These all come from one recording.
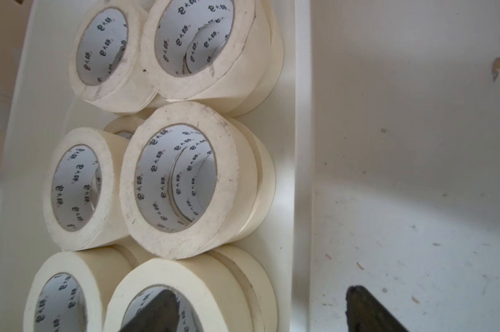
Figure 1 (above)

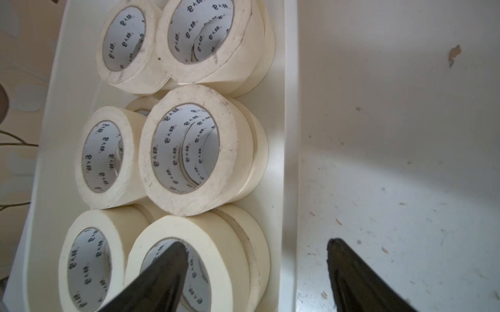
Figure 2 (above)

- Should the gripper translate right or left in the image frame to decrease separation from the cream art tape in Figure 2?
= left
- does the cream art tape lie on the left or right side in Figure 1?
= left
